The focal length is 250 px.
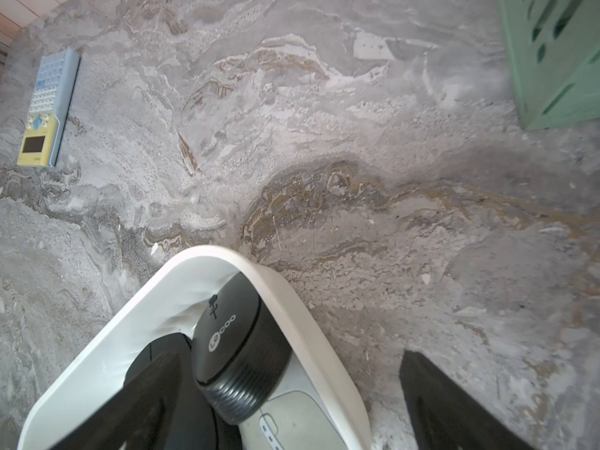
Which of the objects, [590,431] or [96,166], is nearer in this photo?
[590,431]

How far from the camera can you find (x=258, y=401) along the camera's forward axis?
0.12 meters

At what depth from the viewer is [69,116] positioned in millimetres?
354

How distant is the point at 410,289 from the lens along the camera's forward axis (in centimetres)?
16.1

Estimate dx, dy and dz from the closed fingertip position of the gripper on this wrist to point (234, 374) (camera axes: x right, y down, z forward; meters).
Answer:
(-0.029, 0.017, 0.024)

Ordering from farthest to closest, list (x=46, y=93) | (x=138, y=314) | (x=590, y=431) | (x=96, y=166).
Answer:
(x=46, y=93), (x=96, y=166), (x=138, y=314), (x=590, y=431)

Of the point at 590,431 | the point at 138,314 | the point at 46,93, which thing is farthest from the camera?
the point at 46,93

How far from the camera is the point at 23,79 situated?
1.448ft

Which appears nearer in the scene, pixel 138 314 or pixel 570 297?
pixel 570 297

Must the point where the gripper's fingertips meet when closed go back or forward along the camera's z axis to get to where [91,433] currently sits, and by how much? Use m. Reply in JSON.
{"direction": "back", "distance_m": 0.038}

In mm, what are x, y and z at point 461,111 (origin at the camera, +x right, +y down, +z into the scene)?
(104, -68, 164)

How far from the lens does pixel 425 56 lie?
0.18 meters

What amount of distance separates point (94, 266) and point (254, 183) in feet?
0.73

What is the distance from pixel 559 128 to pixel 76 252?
0.46m

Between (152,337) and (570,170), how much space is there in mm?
289

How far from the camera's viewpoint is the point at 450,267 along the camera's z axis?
155 mm

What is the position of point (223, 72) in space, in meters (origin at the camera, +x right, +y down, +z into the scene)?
(-0.077, -0.143, 0.249)

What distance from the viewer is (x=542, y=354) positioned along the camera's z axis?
0.444 ft

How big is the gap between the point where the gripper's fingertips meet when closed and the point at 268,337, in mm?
34

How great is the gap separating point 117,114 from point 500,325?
422 millimetres

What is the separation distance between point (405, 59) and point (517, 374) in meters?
0.19

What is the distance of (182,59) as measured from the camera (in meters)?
0.28

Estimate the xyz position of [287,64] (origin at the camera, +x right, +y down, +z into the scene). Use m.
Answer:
(-0.012, -0.132, 0.220)

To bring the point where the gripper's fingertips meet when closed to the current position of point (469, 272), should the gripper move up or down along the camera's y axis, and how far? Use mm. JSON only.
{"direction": "up", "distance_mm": 24}

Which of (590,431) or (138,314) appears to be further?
(138,314)

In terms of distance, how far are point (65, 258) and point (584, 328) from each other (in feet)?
1.56

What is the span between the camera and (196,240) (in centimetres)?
23.3
